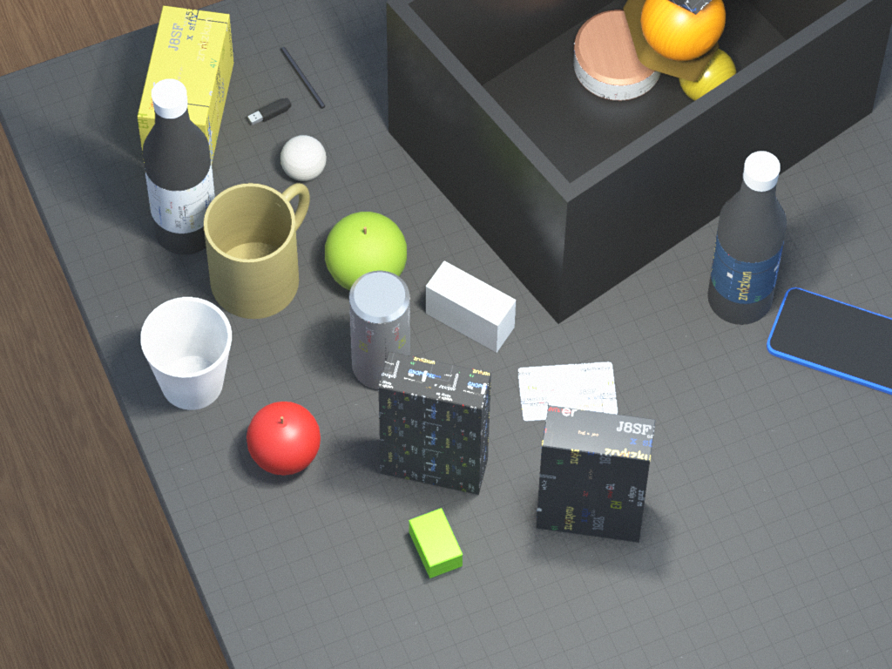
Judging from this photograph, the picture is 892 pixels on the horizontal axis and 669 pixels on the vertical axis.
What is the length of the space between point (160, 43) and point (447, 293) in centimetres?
36.6

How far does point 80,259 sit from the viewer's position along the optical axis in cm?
311.9

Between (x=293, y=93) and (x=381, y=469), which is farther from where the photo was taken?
(x=293, y=93)

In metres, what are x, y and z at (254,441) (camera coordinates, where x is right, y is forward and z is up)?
(-0.169, 2.976, -0.094)

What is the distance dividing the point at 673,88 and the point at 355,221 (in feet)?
1.176

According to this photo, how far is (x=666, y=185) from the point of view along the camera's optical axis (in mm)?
3010

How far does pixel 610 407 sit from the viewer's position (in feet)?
9.999

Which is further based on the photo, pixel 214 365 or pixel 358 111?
pixel 358 111

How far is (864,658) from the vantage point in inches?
115.49

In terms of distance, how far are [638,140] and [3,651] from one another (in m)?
1.104

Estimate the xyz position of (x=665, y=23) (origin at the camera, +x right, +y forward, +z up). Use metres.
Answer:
(0.197, 3.027, 0.280)

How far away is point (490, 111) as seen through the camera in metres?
2.938

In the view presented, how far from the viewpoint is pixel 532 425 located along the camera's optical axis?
303.9cm

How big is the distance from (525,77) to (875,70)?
33.5 centimetres

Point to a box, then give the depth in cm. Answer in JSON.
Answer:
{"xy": [594, 473], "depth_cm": 287.6}

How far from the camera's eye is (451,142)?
3.055 m

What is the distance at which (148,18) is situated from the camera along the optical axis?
159.40 inches
